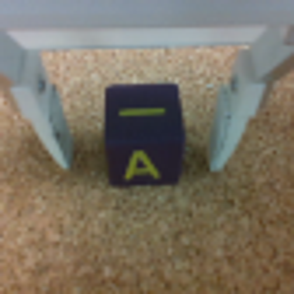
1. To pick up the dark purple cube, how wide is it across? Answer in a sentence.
The real-world width of the dark purple cube is close to 3cm.
